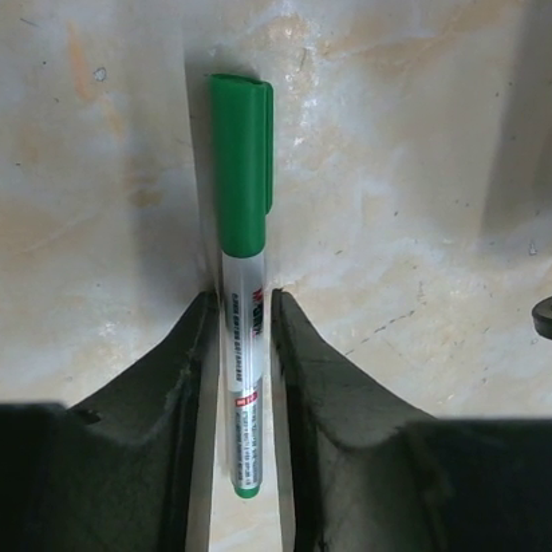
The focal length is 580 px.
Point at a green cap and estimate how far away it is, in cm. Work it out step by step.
Location: (240, 95)
Edges: (215, 166), (271, 164)
Apparent size = √((271 - 215)² + (166 - 164)²) = 56 px
True size ≈ 1.2 cm
Distance from the camera = focal length × true size / apparent size = 580 × 1.2 / 56 = 12.4 cm
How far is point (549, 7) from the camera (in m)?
0.135
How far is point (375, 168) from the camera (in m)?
0.146
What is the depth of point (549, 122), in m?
0.154
